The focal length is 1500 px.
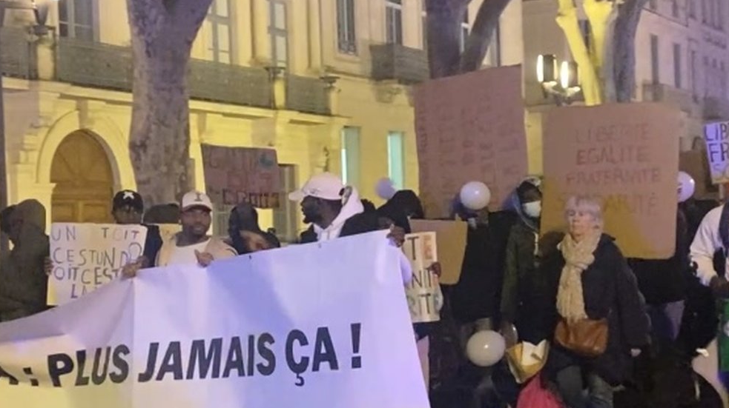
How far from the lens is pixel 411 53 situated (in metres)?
32.3

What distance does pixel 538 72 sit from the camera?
26.1m

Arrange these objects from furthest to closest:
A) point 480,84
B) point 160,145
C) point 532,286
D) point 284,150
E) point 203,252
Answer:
1. point 284,150
2. point 160,145
3. point 480,84
4. point 532,286
5. point 203,252

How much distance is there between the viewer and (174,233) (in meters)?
8.92

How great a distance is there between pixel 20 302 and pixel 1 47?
12.3 m

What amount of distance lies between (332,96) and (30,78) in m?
9.10

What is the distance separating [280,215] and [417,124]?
17551mm

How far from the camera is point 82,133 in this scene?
2410cm

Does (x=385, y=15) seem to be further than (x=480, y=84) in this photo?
Yes

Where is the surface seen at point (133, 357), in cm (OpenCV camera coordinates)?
(-113, 75, 729)

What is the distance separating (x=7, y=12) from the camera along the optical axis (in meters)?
21.6

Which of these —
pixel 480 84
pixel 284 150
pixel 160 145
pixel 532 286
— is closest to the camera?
pixel 532 286

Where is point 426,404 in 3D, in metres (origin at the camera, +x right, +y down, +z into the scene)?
(0.27, 0.87, 6.52)

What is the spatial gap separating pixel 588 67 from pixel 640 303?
17.4 meters

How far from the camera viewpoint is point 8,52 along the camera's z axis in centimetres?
2117

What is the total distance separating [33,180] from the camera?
22.7 meters

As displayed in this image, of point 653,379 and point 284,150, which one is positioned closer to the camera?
point 653,379

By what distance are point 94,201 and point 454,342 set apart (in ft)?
51.3

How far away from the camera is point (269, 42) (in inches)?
1119

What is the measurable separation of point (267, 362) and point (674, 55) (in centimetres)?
4359

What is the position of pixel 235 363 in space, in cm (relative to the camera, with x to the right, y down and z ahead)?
(-61, 75, 702)

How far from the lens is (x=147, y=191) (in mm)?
12840

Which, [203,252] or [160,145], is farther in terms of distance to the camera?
[160,145]
